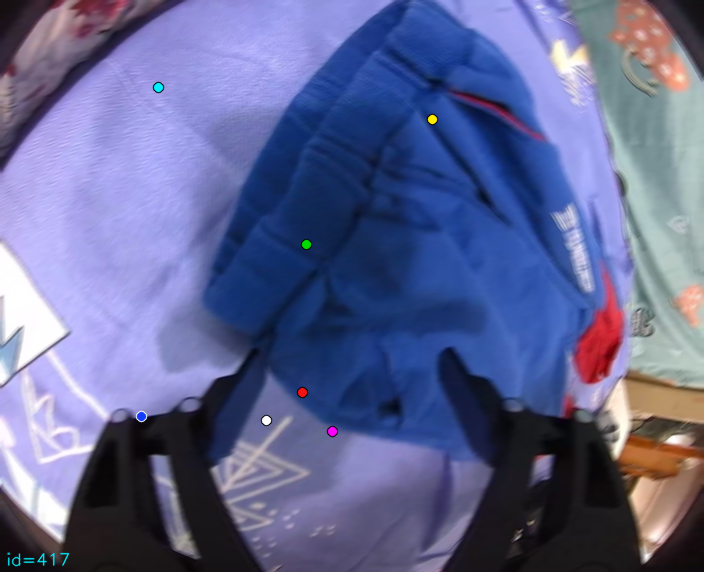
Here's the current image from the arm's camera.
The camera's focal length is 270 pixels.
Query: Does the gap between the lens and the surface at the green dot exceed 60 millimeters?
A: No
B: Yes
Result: B
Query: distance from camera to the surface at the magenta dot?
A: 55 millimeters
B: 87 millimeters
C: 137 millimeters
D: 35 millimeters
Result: C
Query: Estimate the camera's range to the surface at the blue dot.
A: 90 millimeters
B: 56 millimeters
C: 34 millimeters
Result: A
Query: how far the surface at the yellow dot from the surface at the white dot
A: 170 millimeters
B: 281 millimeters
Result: A
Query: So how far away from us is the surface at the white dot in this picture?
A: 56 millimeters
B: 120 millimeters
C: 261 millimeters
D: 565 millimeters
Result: B
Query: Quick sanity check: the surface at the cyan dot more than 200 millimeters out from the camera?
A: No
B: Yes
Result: A
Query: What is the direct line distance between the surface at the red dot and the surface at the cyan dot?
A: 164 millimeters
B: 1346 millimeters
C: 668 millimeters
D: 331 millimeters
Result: A
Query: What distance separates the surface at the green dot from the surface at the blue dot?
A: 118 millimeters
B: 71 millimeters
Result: A
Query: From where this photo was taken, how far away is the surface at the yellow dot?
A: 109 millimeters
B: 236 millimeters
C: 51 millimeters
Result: A
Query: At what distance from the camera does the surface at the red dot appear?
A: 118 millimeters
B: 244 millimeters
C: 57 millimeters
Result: A
